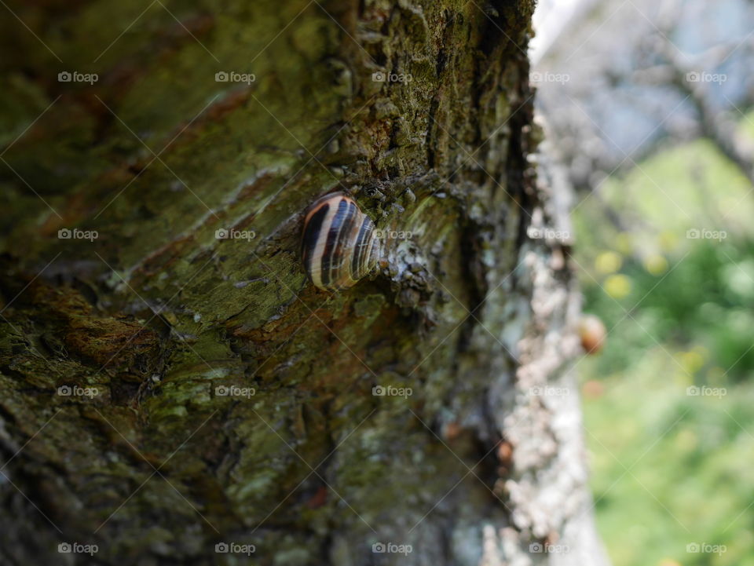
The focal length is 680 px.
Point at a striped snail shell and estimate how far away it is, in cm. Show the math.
Pixel: (338, 242)
Edges: (334, 192), (340, 290)
Size in pixels = sqrt((340 - 334)^2 + (290 - 192)^2) = 98 px
Actual size ≈ 2.0 cm
Depth = focal length * actual size / size in pixels = 680 * 2.0 / 98 = 13.9 cm
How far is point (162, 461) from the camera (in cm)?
16.8
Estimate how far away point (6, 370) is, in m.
0.142
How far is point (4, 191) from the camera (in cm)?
11.0
